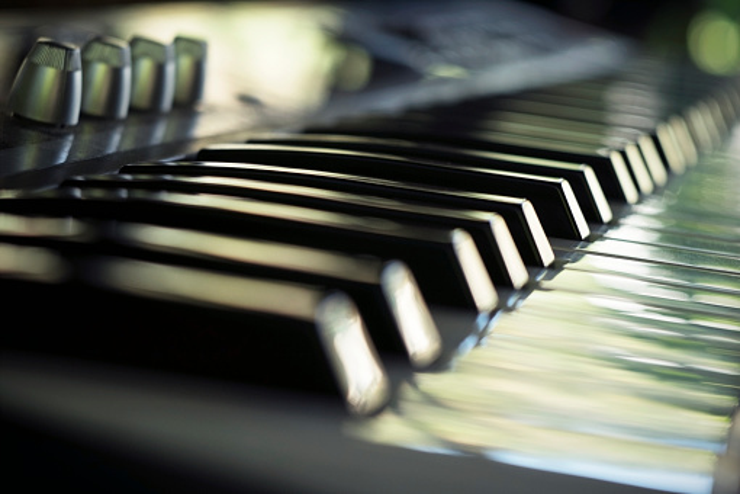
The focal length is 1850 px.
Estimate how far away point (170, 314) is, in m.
0.243
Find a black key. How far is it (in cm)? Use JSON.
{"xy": [356, 205], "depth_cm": 31.4}
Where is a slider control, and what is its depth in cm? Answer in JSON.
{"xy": [48, 84], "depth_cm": 34.7}
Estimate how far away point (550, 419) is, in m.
0.250
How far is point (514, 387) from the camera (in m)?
0.260
